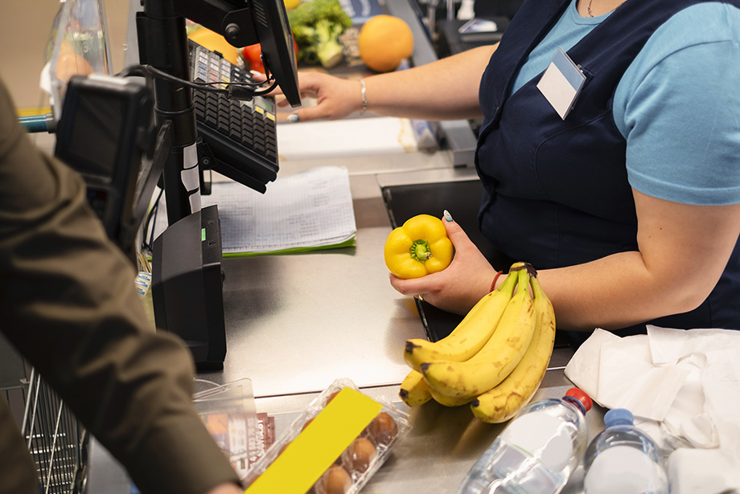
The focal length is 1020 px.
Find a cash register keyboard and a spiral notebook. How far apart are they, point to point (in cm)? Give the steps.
Cash register keyboard: pixel (235, 121), depth ≈ 131.1 cm
Spiral notebook: pixel (282, 214), depth ≈ 144.1 cm
Offset across the image ≈ 12.6 cm
Depth offset = 144.1 - 131.1 = 13.0 cm
Total distance = √(offset across the image² + depth offset²) = √(12.6² + 13.0²) = 18.1 cm
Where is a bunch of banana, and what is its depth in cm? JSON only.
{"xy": [487, 353], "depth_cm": 109.6}
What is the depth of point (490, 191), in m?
1.332
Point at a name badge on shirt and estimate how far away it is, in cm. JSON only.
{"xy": [561, 83], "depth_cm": 115.7}
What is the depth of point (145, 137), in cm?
85.1
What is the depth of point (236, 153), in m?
1.292
